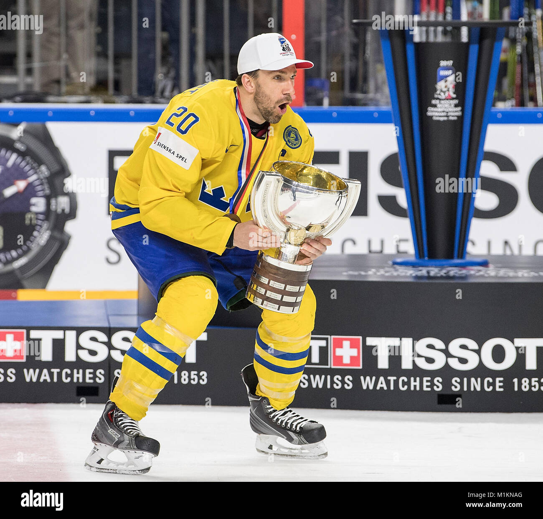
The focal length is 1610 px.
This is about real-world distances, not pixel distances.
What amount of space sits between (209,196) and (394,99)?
214 centimetres

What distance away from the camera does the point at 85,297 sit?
9531 millimetres

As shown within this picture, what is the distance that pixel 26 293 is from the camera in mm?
9680

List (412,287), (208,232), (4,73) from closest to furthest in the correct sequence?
(208,232)
(412,287)
(4,73)

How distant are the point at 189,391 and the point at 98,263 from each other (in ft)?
12.3

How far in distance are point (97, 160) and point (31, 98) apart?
1329mm

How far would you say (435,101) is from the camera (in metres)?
6.50

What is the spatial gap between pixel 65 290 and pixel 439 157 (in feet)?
11.9

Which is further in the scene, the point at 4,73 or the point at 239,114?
the point at 4,73

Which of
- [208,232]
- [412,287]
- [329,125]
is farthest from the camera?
[329,125]

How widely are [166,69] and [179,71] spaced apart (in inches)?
3.8

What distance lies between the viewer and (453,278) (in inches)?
228

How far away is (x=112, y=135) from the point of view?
9.46 m

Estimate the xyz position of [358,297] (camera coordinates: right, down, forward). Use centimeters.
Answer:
(31, 13, 569)

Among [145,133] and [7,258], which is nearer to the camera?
[145,133]

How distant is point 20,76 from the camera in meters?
11.4

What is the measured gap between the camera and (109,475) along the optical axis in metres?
4.17

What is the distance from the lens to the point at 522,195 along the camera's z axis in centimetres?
925

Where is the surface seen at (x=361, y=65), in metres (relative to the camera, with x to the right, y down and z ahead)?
(0.64, -1.37, 11.33)

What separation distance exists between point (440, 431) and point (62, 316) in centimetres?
181

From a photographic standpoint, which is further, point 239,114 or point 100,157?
point 100,157

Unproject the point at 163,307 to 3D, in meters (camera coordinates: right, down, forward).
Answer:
(-0.29, 0.13, 4.24)

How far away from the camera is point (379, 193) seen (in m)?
9.30
